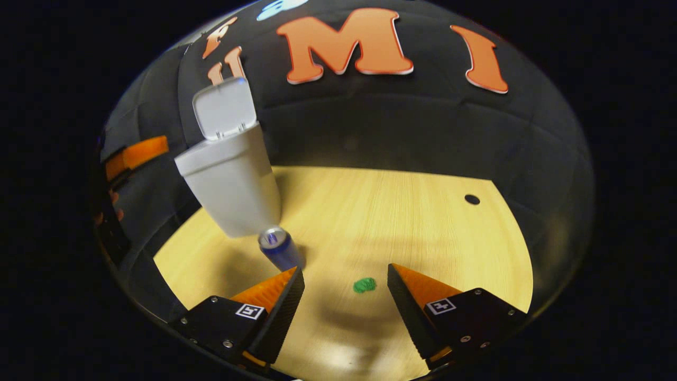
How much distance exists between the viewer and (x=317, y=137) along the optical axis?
21.64 inches

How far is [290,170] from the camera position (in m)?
0.664

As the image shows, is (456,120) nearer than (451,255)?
No

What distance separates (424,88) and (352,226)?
0.466 m

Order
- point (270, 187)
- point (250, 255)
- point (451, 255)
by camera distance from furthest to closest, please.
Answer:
1. point (270, 187)
2. point (250, 255)
3. point (451, 255)

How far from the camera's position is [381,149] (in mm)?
518

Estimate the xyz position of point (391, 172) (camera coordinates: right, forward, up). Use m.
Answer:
(0.183, 0.561, 0.088)

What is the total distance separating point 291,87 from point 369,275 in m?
0.620

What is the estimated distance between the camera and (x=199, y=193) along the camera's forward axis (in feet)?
0.941

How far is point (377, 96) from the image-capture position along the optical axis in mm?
393

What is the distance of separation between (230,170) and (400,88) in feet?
1.571

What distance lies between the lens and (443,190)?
44.5 cm

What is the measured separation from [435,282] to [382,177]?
47.3 centimetres

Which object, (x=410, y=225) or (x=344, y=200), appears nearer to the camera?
(x=410, y=225)

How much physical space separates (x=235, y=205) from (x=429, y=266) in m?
0.431

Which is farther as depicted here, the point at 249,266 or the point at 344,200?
the point at 344,200

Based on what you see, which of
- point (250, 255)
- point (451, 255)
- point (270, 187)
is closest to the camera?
point (451, 255)

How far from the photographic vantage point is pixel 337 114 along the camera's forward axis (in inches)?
18.41

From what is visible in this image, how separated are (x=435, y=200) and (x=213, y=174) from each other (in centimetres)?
54.4

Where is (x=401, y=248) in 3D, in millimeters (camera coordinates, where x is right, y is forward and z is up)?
(126, 311, -122)

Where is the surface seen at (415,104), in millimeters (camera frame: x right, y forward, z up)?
(218, 376, 290)

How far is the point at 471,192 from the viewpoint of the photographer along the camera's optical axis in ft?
1.370

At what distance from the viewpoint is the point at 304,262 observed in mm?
299
